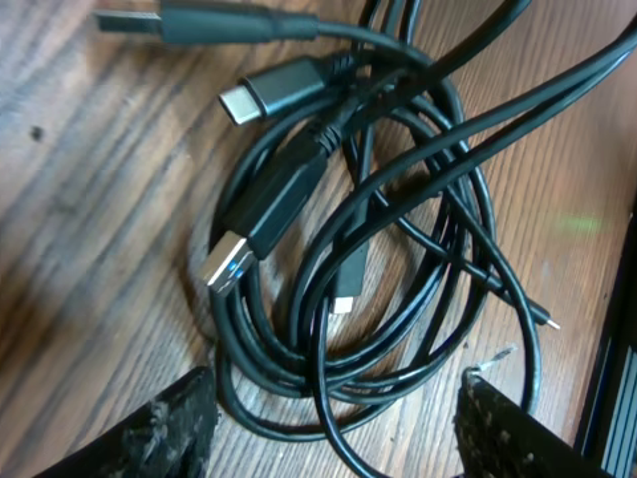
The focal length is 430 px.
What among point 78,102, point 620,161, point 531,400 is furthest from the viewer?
point 620,161

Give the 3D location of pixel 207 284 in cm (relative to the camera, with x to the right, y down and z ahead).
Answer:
(-2.8, 1.2, 11.0)

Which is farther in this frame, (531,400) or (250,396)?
(531,400)

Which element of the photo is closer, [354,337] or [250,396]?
[250,396]

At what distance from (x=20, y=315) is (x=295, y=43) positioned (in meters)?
0.112

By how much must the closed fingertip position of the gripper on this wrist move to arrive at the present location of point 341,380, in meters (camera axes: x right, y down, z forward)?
(0.004, 0.018, 0.062)

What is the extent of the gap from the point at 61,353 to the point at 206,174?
0.061m

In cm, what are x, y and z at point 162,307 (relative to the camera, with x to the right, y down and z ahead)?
(-4.4, 2.0, 12.6)

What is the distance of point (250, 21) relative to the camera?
0.115 m

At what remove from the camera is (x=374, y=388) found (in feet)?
0.561

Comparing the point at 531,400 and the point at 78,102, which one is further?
the point at 531,400

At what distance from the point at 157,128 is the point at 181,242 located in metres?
0.032

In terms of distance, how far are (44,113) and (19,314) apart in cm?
4.8

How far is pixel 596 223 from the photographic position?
29.6 cm

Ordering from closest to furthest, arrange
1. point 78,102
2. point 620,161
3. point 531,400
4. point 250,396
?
point 78,102 → point 250,396 → point 531,400 → point 620,161

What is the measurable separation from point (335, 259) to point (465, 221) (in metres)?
0.063

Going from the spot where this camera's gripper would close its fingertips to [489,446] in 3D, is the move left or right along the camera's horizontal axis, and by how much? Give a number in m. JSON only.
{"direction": "right", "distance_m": 0.026}

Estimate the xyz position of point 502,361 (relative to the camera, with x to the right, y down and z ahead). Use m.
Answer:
(0.103, 0.068, 0.234)

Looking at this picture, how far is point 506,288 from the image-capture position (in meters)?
0.168

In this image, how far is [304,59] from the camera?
127mm

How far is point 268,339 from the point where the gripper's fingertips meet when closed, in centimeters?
4.7

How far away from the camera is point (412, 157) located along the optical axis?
0.420 feet

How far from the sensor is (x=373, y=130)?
0.149 meters

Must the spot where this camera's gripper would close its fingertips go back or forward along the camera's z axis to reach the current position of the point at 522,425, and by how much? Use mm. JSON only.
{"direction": "back", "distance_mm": 29}

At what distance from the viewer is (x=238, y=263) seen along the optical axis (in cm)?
11.3

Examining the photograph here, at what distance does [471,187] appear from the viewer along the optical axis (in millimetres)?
176

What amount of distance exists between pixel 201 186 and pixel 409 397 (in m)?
0.130
